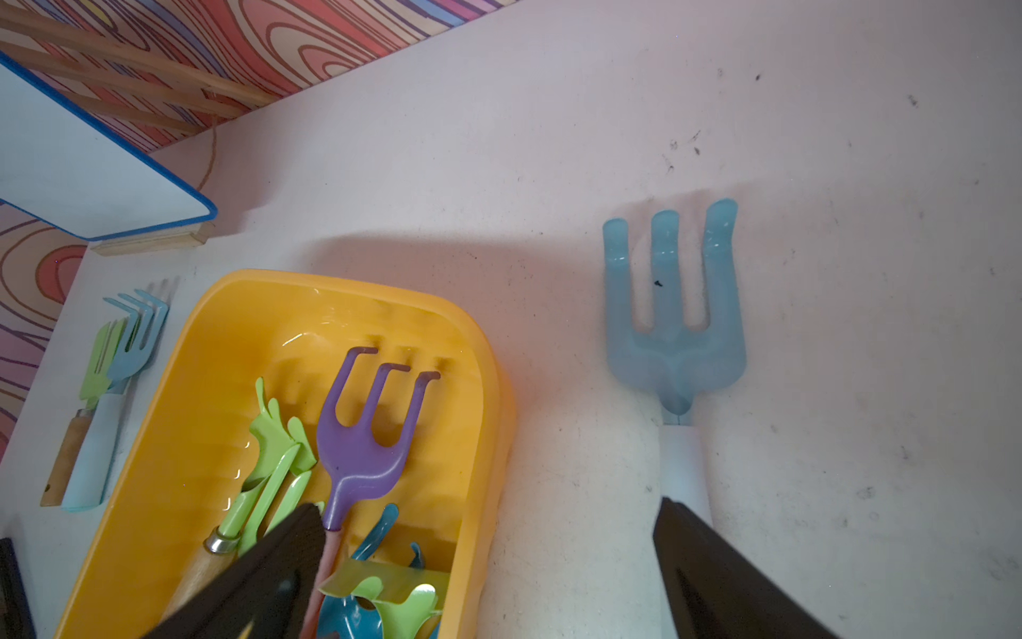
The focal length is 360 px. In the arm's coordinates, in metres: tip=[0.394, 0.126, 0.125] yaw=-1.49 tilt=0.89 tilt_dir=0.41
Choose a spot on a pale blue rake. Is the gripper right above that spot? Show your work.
Pale blue rake: at (671, 342)
Spot straight below the gripper: (573, 494)
Gap right in the image ≈ 0.058 m
Gap up in the image ≈ 0.072 m
Image right, in the arm's axes = (cos(yaw), sin(yaw)) = (cos(-1.49), sin(-1.49)) = (0.081, -0.997)
Image up, in the arm's axes = (-sin(yaw), cos(yaw)) = (0.997, 0.081)
Move = gap right · image right + gap up · image up = 0.058 · (0.081, -0.997) + 0.072 · (0.997, 0.081) = (0.076, -0.052) m
Goal = tip + move = (0.394, 0.126) + (0.076, -0.052) = (0.470, 0.074) m
Distance to move = √(0.076² + (-0.052)²) = 0.092 m
Lined up (within 0.02 m)? 0.092 ≥ 0.02, so no
